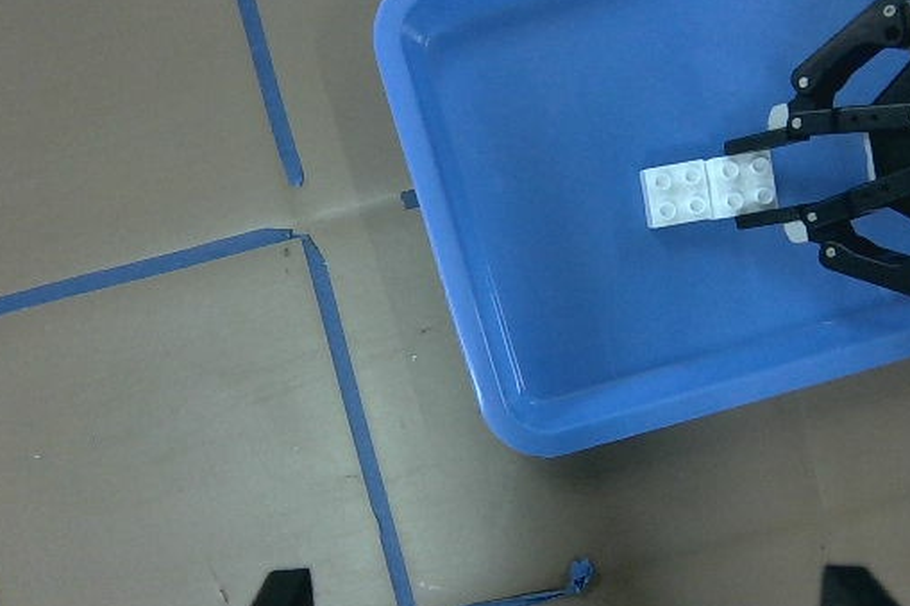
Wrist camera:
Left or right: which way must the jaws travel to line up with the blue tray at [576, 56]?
right
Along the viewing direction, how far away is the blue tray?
0.459 m
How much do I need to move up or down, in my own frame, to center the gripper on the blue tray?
up by 0.146 m
